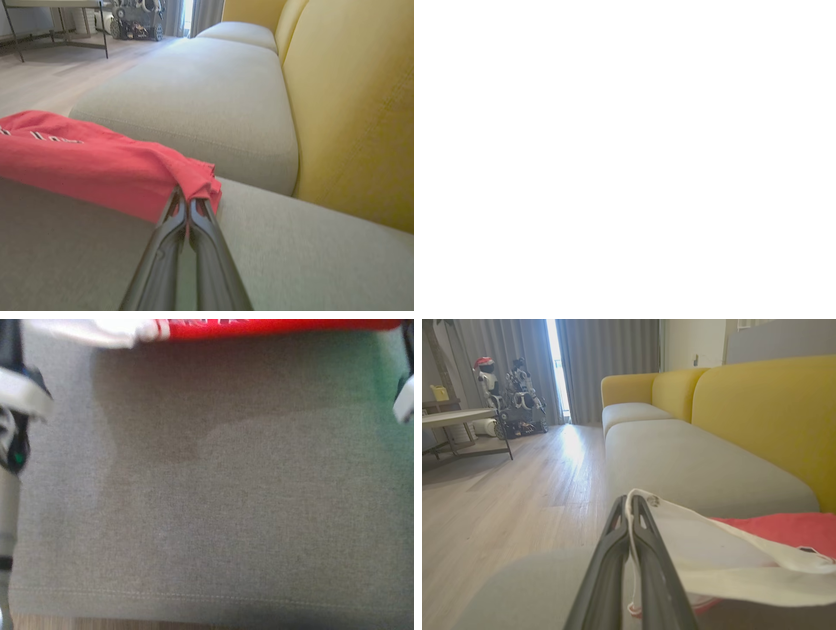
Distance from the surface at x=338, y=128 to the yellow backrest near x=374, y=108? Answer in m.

About 0.067 m

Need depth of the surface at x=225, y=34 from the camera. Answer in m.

About 1.492 m

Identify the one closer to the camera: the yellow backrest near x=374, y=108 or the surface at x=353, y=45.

The yellow backrest near x=374, y=108

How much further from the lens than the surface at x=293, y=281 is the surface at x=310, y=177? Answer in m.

About 0.258 m

